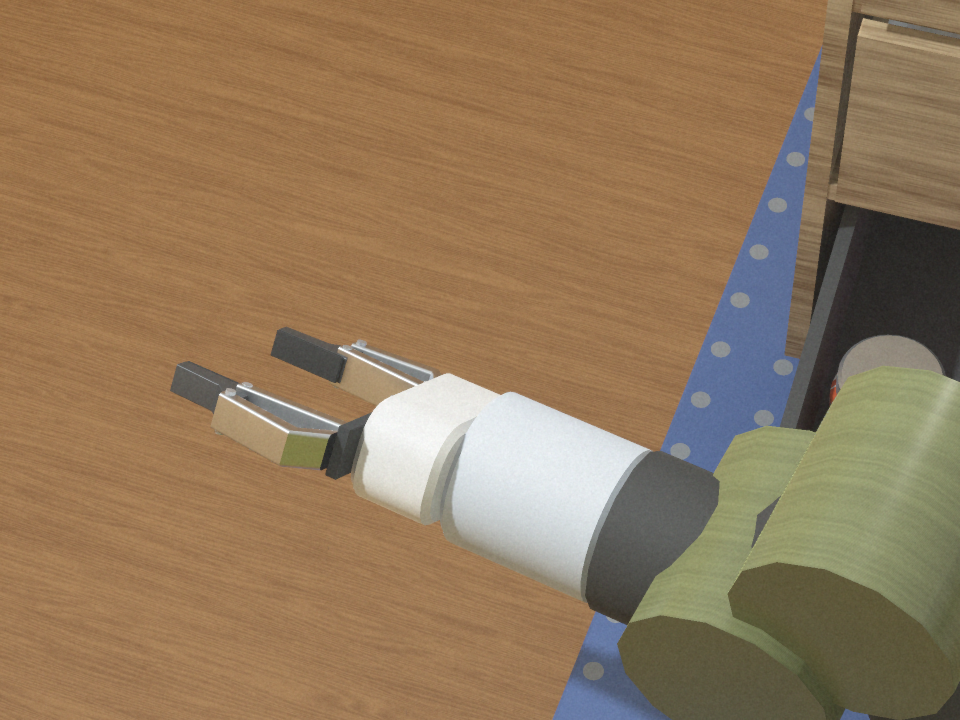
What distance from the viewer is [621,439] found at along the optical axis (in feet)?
4.145

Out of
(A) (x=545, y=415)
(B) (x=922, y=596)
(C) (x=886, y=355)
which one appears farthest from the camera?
(C) (x=886, y=355)

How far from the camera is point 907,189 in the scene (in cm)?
151.5

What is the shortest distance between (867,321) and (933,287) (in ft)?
0.150

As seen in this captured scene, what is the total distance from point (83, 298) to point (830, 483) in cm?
172.2

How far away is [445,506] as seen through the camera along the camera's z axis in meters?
1.259

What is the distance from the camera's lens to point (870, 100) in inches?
57.85

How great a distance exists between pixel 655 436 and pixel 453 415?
4.728ft

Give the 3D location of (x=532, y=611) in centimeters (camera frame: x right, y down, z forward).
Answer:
(4.6, 21.9, 259.1)

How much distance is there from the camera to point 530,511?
1.242 meters

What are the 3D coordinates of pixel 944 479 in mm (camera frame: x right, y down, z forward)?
(179, 46, 1147)

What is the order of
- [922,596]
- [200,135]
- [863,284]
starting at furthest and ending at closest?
[200,135], [863,284], [922,596]

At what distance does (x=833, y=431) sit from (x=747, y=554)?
6.3 centimetres

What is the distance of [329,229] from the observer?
111.79 inches

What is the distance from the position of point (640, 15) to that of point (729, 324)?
1.343 m

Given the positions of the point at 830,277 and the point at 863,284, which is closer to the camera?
the point at 830,277

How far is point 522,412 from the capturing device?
126.3cm

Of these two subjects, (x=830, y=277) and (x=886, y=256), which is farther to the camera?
(x=886, y=256)

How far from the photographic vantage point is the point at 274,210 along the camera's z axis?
2854 mm

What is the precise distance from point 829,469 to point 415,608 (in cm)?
145.9

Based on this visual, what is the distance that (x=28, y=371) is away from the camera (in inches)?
108.14

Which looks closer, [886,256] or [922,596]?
[922,596]

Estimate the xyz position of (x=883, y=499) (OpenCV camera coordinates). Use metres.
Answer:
(0.155, 0.054, 1.140)
